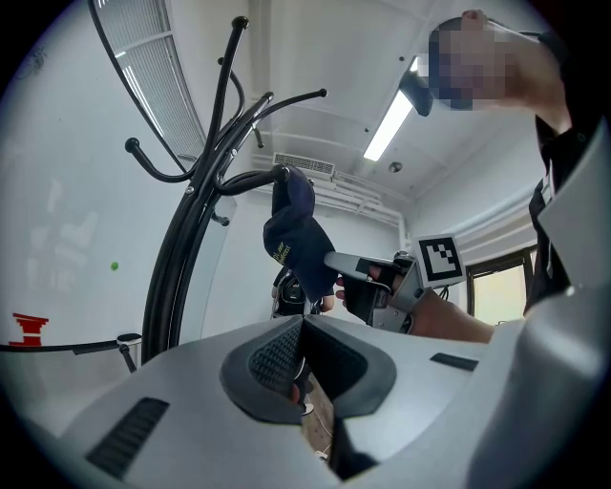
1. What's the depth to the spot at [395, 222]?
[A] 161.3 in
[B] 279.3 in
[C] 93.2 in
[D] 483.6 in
C
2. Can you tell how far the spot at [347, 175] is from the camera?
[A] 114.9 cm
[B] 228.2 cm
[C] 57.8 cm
B
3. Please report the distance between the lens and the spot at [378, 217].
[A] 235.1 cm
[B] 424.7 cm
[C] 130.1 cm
A
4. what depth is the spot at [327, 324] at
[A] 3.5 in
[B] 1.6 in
A
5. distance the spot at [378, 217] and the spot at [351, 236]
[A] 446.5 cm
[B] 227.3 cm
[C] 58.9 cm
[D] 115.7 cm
C
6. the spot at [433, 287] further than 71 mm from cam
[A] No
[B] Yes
B
